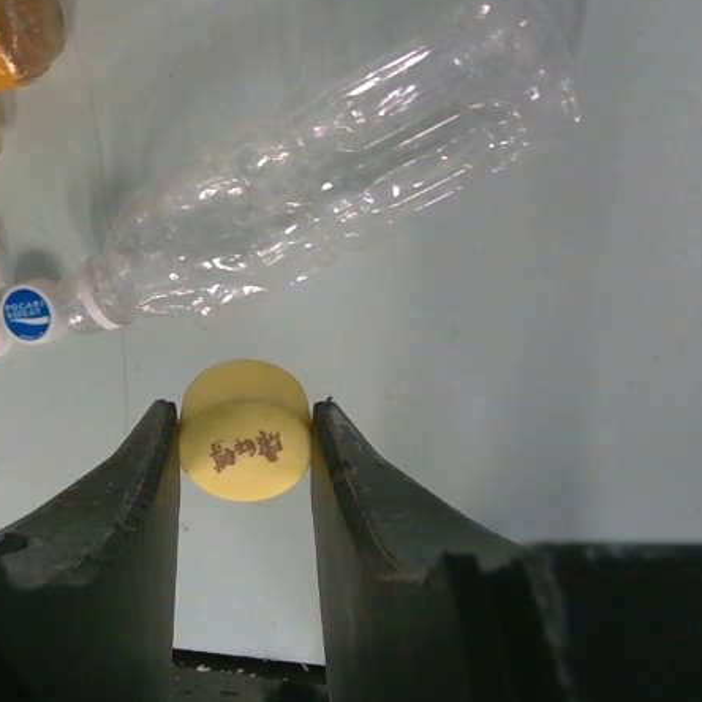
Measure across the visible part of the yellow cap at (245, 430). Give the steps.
True size ≈ 2.7 cm
Edges: (245, 361), (245, 500)
Apparent size = 500 - 361 = 139 px
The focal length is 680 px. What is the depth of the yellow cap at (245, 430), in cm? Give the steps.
Depth = focal length × true size / apparent size = 680 × 2.7 / 139 = 13.2 cm
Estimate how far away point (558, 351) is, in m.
0.286
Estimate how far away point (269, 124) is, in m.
0.289
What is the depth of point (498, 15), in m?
0.263
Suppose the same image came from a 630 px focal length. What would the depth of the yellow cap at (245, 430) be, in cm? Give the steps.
Depth = focal length × true size / apparent size = 630 × 2.7 / 139 = 12.2 cm
